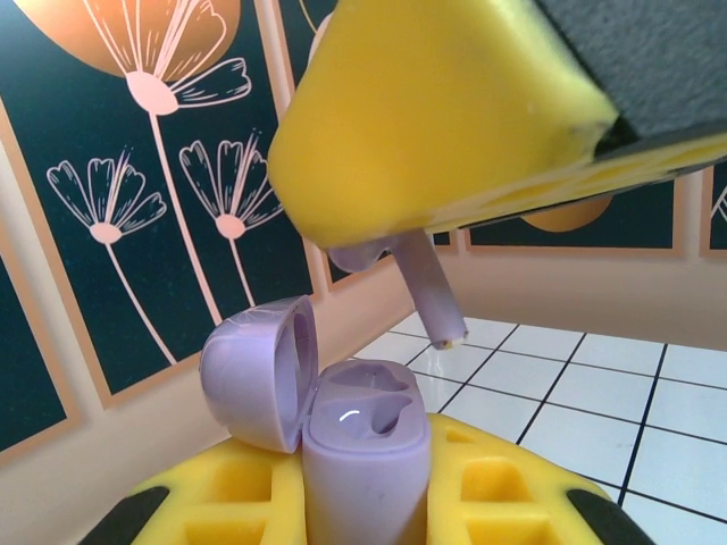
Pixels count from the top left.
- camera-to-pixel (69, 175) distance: 0.430m
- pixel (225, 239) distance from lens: 0.566m
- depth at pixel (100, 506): 0.466m
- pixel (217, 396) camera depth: 0.066m
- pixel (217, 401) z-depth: 0.067m
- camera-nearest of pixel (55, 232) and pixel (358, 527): pixel (358, 527)
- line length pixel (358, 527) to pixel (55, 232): 0.469m
